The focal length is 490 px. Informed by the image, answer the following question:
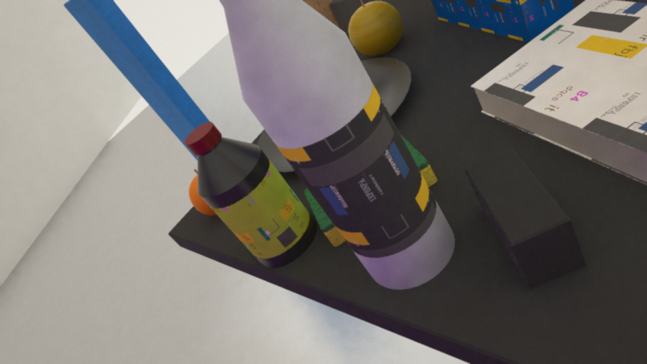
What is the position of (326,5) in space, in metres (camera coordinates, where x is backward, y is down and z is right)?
(-2.074, -0.748, 0.014)

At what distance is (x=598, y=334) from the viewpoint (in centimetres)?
28.2

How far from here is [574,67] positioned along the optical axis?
0.416 m

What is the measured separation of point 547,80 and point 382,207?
0.207 m

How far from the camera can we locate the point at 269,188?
0.439 m

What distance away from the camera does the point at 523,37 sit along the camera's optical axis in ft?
1.786

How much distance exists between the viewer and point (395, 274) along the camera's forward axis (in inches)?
14.51

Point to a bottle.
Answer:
(250, 197)

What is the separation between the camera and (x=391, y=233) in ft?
1.122

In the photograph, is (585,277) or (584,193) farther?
(584,193)

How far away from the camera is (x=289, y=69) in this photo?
274 mm

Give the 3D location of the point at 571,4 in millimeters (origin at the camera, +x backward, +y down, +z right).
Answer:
(-531, -192, 269)

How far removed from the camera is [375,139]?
1.011 ft

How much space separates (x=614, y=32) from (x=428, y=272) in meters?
0.268

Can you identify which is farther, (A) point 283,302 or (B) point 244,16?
(A) point 283,302

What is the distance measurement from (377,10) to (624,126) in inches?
15.96

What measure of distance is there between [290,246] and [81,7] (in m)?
1.632

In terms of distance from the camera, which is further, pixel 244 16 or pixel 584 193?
pixel 584 193
